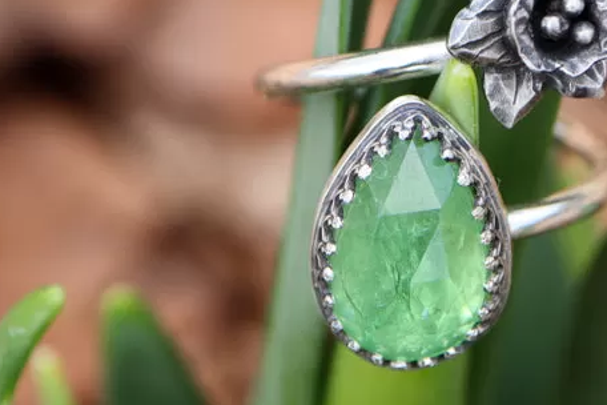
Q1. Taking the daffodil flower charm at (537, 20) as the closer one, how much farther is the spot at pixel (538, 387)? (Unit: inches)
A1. 1.5 inches

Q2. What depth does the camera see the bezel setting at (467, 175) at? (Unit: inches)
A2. 4.1 inches

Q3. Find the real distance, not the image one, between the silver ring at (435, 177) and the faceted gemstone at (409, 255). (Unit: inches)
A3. 0.2 inches

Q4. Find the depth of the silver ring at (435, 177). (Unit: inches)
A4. 4.1 inches

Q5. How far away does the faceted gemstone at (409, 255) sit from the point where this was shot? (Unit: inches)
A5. 4.2 inches

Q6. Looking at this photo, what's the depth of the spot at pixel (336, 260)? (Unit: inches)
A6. 4.2 inches

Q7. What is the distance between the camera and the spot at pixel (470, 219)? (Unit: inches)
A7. 4.1 inches

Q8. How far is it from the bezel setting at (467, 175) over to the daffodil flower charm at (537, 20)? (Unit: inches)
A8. 0.4 inches

